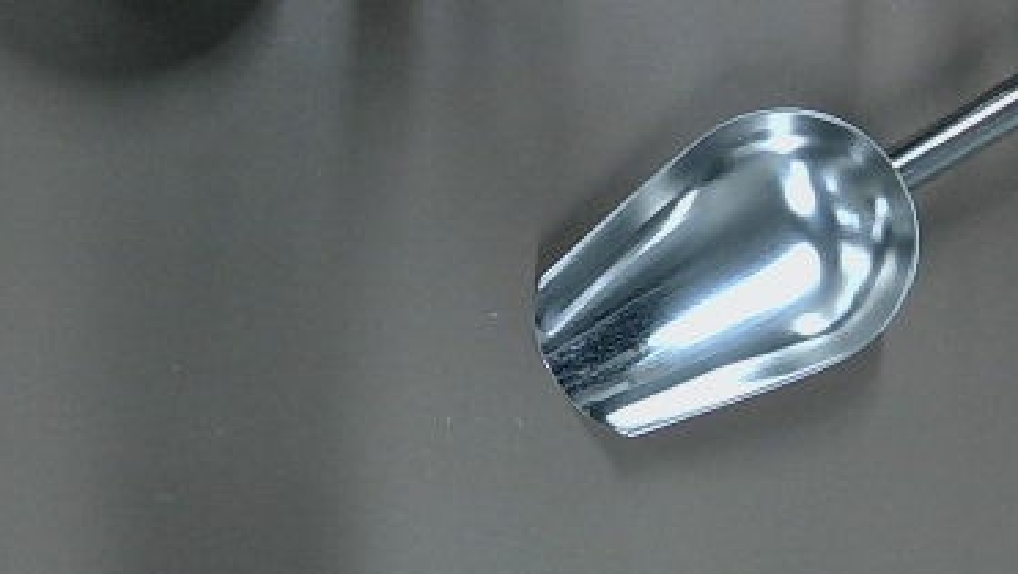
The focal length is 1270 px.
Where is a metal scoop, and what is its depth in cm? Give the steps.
Pixel: (764, 254)
Edge pixels: (794, 110), (886, 325)
Apparent size = sqrt((886 - 794)^2 + (325 - 110)^2) = 234 px
Actual size ≈ 8.5 cm
Depth = focal length * actual size / apparent size = 1270 * 8.5 / 234 = 46.1 cm
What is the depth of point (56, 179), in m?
0.492
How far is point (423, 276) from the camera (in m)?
0.495
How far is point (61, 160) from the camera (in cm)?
49.3
